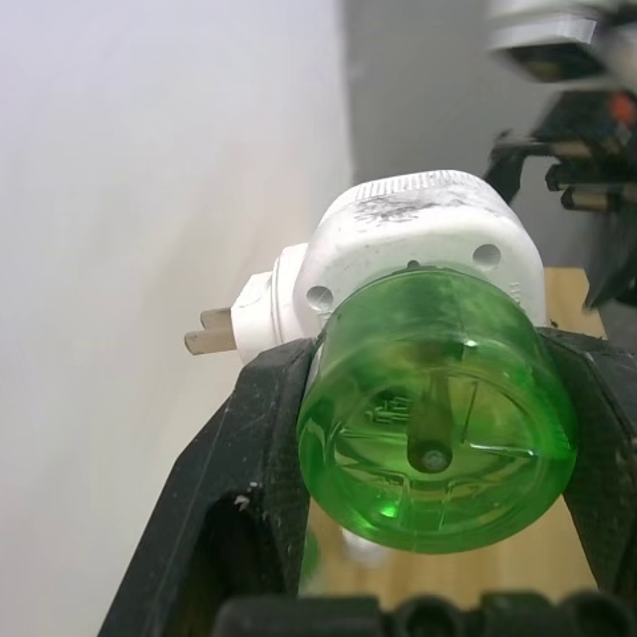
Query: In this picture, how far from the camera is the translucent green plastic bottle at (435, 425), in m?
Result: 0.08 m
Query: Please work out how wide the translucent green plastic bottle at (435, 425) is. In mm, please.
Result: 40 mm
